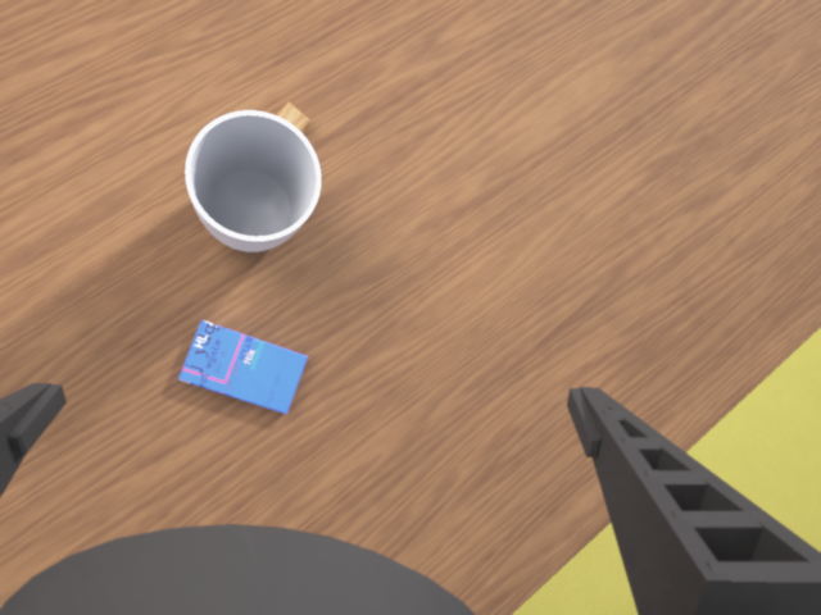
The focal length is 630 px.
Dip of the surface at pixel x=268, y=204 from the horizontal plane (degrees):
0
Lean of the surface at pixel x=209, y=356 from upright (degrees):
90
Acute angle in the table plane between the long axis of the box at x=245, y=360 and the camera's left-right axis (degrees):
20
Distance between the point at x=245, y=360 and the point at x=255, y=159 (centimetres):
12
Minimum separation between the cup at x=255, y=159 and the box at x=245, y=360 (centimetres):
5
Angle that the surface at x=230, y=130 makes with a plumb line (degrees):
1
